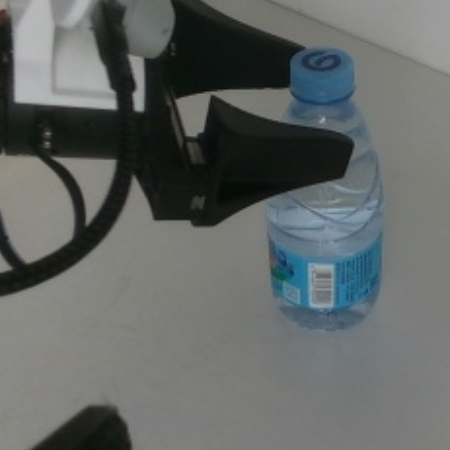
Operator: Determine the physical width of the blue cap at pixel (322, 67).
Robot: I'd estimate 0.030 metres.
